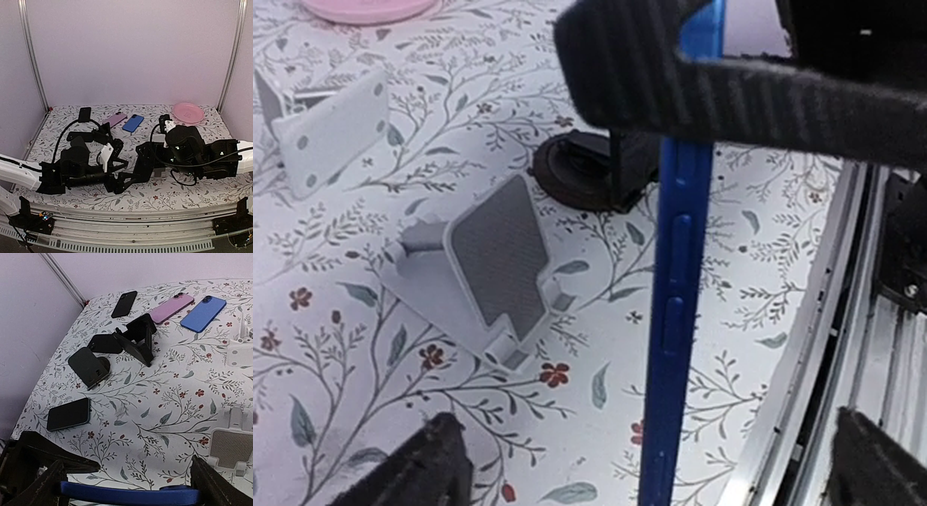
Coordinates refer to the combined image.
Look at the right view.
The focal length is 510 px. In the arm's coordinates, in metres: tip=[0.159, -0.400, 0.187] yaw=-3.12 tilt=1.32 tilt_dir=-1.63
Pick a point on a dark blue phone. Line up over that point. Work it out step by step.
Dark blue phone: at (675, 283)
Going straight down, the gripper lands at: (648, 443)
Gap right in the picture ≈ -0.006 m, after correcting for the viewing angle (in raw pixels, the point is right of the landing spot)
Gap up in the picture ≈ 0.015 m
Picture right, in the arm's axes = (cos(yaw), sin(yaw)) = (cos(-3.12), sin(-3.12)) = (-1.000, -0.022)
Picture up, in the arm's axes = (-sin(yaw), cos(yaw)) = (0.022, -1.000)
Move = gap right * picture right + gap up * picture up = -0.006 * (-1.000, -0.022) + 0.015 * (0.022, -1.000) = (0.006, -0.015) m
New position = tip + move = (0.159, -0.400) + (0.006, -0.015) = (0.165, -0.415) m
Distance to move = sqrt(0.006^2 + (-0.015)^2) = 0.016 m
Lined up before the move (within 0.02 m)? 0.016 < 0.02, so yes
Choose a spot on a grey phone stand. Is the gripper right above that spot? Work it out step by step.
Grey phone stand: at (480, 268)
Going straight down, the gripper lands at: (648, 443)
Gap right in the picture ≈ -0.054 m
Gap up in the picture ≈ 0.121 m
Picture right, in the arm's axes = (cos(yaw), sin(yaw)) = (cos(-3.12), sin(-3.12)) = (-1.000, -0.022)
Picture up, in the arm's axes = (-sin(yaw), cos(yaw)) = (0.022, -1.000)
Move = gap right * picture right + gap up * picture up = -0.054 * (-1.000, -0.022) + 0.121 * (0.022, -1.000) = (0.057, -0.120) m
New position = tip + move = (0.159, -0.400) + (0.057, -0.120) = (0.216, -0.520) m
Distance to move = sqrt(0.057^2 + (-0.120)^2) = 0.133 m
Lined up (within 0.02 m)? 0.133 >= 0.02, so no
